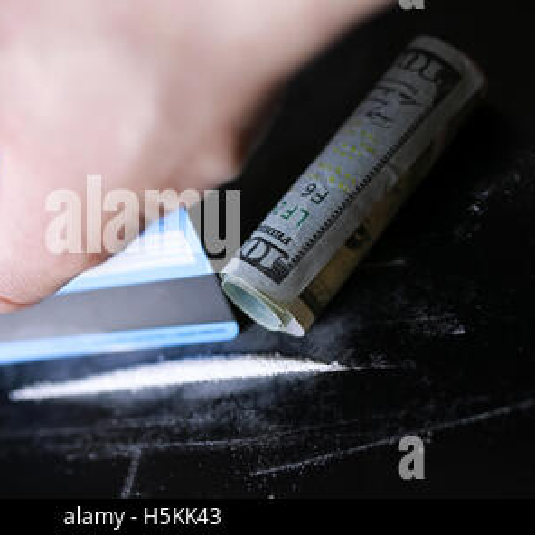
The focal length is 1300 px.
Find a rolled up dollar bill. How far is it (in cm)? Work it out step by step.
Pixel: (355, 188)
Edge pixels: (250, 315), (459, 55)
Size in the image = √((459 - 250)² + (315 - 55)²) = 334 px
Actual size ≈ 5.8 cm
Distance = focal length × actual size / size in the image = 1300 × 5.8 / 334 = 22.6 cm
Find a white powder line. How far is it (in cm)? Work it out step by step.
Pixel: (176, 376)
Edge pixels: (9, 394), (338, 366)
Size in the image = √((338 - 9)² + (394 - 366)²) = 330 px
Actual size ≈ 6.2 cm
Distance = focal length × actual size / size in the image = 1300 × 6.2 / 330 = 24.4 cm
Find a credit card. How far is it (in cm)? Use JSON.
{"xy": [56, 324], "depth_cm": 25.5}
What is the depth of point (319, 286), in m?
0.226
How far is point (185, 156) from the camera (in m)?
0.194
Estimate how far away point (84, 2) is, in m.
0.183
